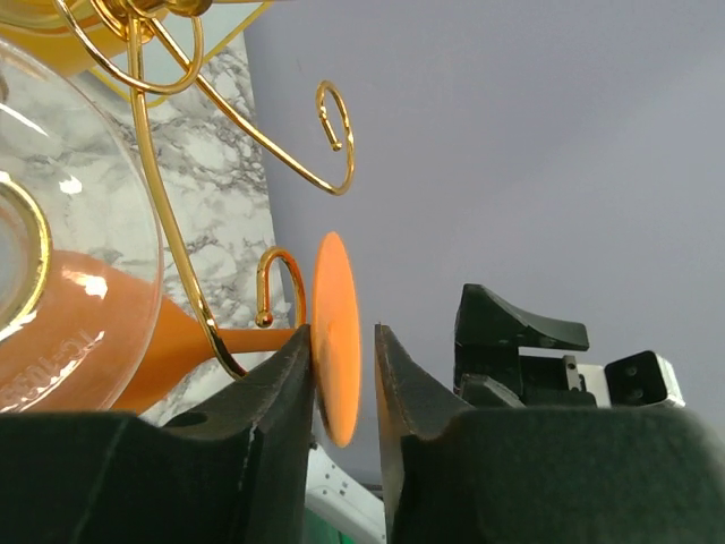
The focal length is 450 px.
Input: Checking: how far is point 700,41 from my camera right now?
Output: The estimated depth of point 700,41 from the camera is 54.0 cm.
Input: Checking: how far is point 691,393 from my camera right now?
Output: The estimated depth of point 691,393 from the camera is 63.4 cm.
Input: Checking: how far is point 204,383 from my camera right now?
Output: The estimated depth of point 204,383 from the camera is 59.3 cm.
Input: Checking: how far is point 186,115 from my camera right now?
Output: The estimated depth of point 186,115 from the camera is 58.9 cm.
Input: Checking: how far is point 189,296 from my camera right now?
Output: The estimated depth of point 189,296 from the camera is 12.2 cm.
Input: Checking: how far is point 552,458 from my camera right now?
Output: The estimated depth of point 552,458 from the camera is 3.2 cm.
